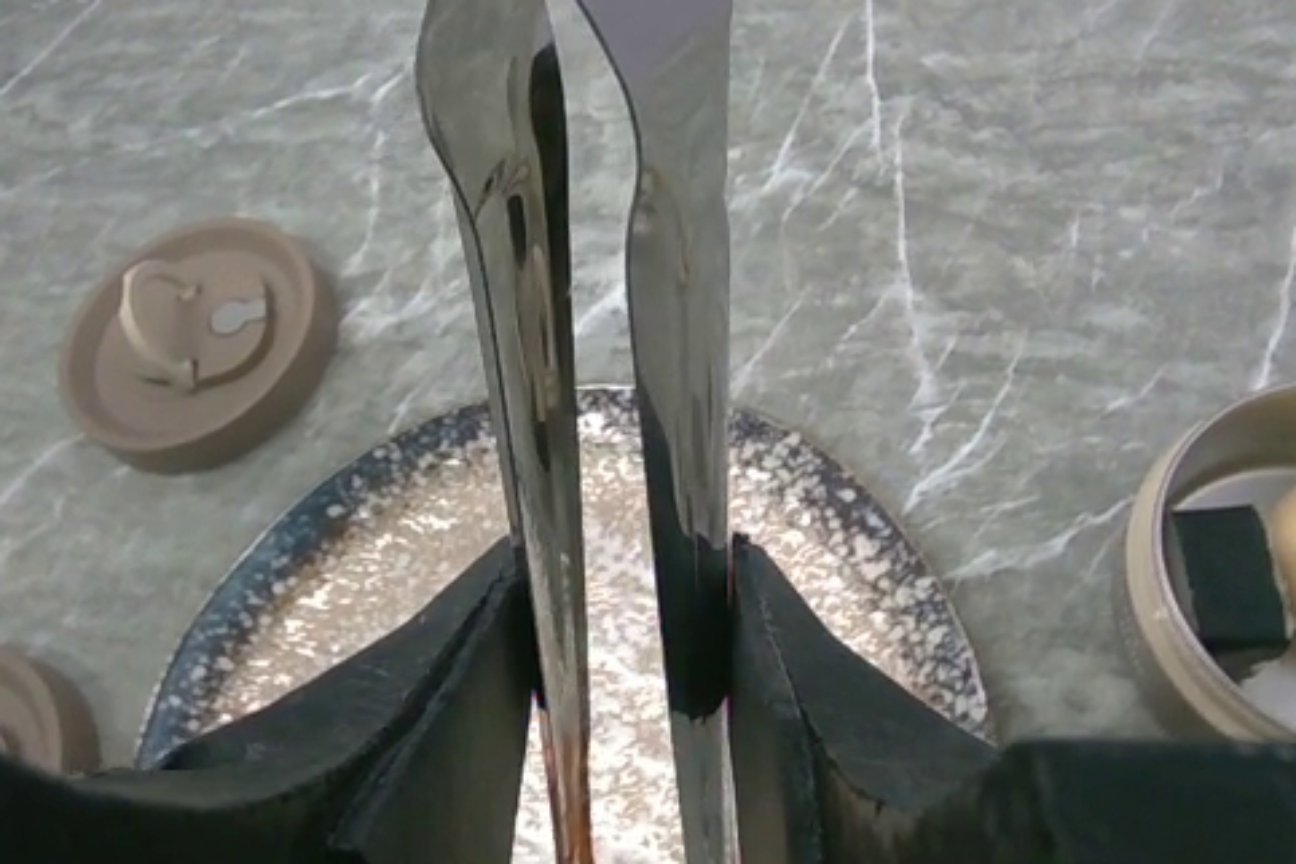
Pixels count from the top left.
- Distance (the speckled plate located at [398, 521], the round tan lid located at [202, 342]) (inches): 5.0
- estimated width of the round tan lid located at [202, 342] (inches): 4.4
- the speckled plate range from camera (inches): 15.0
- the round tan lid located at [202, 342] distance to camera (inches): 17.0
